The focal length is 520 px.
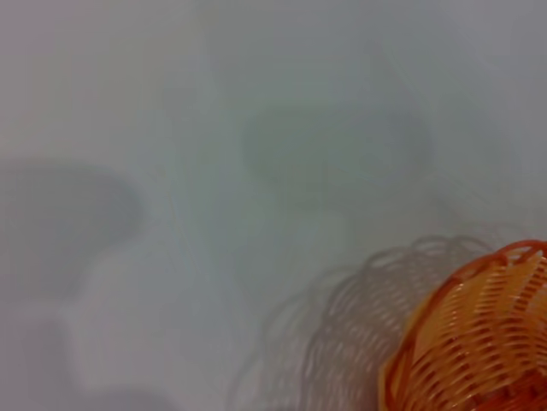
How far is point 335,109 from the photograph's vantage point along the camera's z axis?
0.266 metres

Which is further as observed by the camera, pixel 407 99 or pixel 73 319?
pixel 407 99

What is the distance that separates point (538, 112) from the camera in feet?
1.156

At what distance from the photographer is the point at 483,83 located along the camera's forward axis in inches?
13.08

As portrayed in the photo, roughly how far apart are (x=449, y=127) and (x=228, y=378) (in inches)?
7.72

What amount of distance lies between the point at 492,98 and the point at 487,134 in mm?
30

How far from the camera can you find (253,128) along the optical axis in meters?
0.238

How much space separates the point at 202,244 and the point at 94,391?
0.065m

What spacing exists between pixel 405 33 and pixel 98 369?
0.248 meters

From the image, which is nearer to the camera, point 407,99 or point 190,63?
point 190,63

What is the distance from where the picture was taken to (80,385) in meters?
0.173

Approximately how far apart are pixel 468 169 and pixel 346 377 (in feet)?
0.486

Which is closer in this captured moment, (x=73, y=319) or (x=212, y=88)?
(x=73, y=319)

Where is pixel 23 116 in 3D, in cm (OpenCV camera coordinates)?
(-8.8, -3.3, 19.0)

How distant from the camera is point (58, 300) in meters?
0.177

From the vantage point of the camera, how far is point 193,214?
0.689 feet

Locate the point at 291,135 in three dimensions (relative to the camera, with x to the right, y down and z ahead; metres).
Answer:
(0.011, -0.034, 0.247)

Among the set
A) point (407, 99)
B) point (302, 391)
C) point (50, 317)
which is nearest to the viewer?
point (50, 317)

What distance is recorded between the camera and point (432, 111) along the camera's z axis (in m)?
0.301

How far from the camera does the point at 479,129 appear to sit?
0.317 m

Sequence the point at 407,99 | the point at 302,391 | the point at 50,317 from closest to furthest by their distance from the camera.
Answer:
the point at 50,317 < the point at 302,391 < the point at 407,99

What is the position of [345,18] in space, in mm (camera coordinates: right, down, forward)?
(43, -104, 289)

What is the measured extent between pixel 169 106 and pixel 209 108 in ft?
0.061
